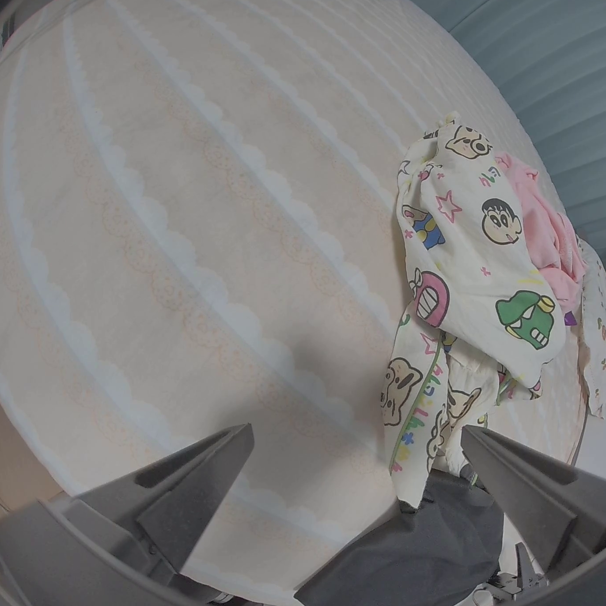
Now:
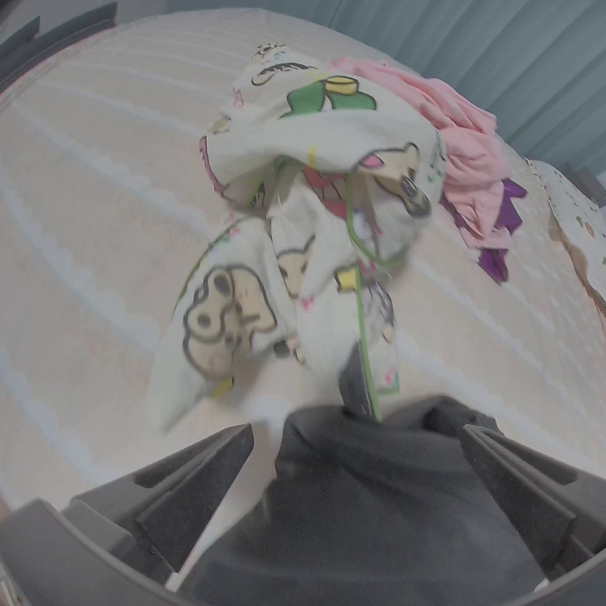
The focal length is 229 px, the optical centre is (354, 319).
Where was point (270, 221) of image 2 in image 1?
[454, 360]
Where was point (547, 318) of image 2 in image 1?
[544, 407]
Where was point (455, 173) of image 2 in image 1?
hidden
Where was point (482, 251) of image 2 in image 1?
hidden
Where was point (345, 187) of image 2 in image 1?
[511, 379]
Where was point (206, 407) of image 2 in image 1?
[372, 463]
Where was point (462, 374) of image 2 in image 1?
hidden
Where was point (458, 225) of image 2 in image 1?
hidden
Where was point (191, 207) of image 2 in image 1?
[379, 299]
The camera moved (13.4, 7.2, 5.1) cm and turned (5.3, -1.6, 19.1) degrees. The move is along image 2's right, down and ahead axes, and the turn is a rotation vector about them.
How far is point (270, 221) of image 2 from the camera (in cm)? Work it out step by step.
In image 1: (454, 360)
Lens distortion: too large to triangulate
Estimated depth ≈ 10.8 cm
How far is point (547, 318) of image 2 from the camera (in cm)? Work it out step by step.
In image 1: (544, 407)
Lens distortion: too large to triangulate
Estimated depth ≈ 27.5 cm
